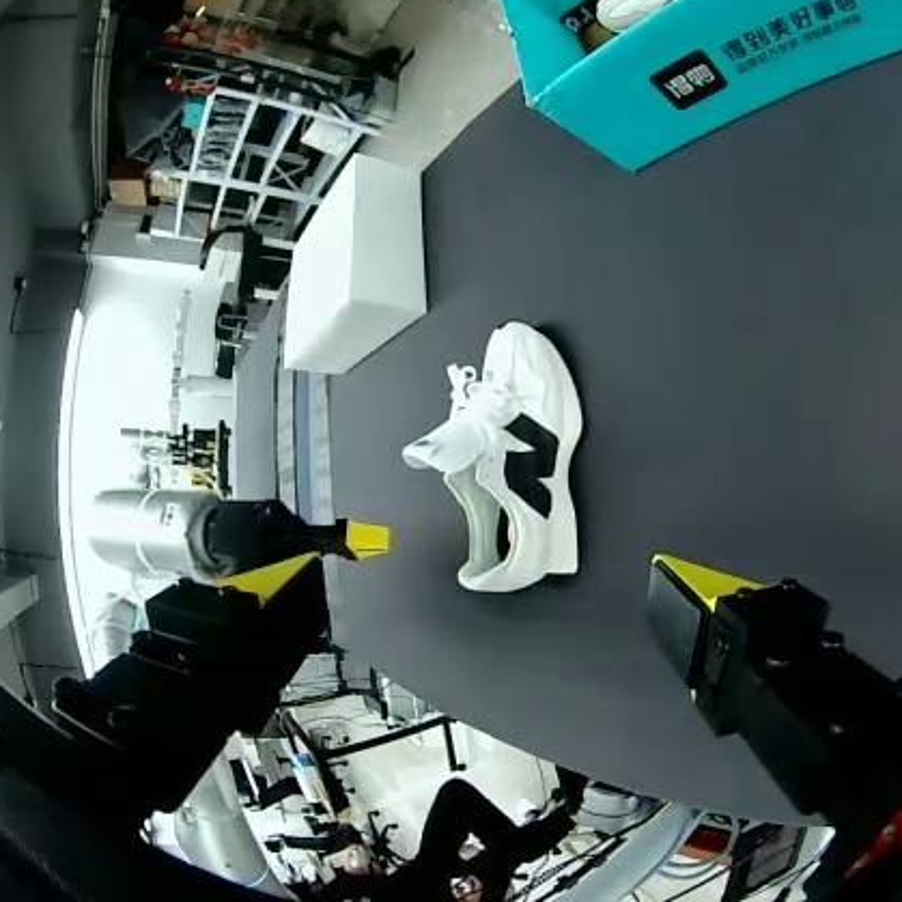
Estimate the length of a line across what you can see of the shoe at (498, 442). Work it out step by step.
True span ≈ 23.9 cm
Endpoints: (466, 369), (557, 574)
Span in pixels = √((557 - 466)² + (574 - 369)²) = 224 px
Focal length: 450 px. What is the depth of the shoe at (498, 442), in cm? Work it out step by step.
Distance = focal length × true span / span in pixels = 450 × 23.9 / 224 = 48.0 cm
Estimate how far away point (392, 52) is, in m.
3.01
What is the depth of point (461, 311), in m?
0.66
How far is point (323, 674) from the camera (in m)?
1.82
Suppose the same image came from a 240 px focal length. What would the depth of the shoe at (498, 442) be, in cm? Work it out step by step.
Distance = focal length × true span / span in pixels = 240 × 23.9 / 224 = 25.6 cm
